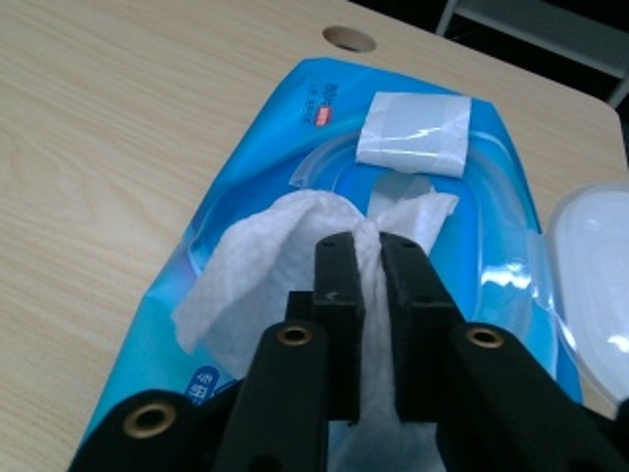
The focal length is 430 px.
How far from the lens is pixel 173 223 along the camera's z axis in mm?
206

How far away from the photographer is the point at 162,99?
0.888 feet

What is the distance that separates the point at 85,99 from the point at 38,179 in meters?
0.072

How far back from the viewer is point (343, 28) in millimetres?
393

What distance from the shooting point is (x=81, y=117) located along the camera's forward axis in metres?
0.245

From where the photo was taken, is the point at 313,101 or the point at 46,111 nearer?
the point at 313,101

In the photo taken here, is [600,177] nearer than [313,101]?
No

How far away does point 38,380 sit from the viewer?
0.490 feet

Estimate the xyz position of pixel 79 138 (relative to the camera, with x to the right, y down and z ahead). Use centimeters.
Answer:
(-12.8, -5.3, 23.4)

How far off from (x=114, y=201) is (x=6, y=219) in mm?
45

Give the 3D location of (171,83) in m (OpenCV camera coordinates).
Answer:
(-0.095, -0.101, 0.285)

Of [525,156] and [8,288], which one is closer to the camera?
[8,288]

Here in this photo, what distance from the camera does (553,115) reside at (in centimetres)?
35.7

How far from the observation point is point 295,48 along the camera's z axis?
35.0 centimetres

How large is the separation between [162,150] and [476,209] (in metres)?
0.172

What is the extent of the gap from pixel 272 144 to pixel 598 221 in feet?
0.691

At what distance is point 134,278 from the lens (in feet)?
0.600

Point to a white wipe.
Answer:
[268,248]
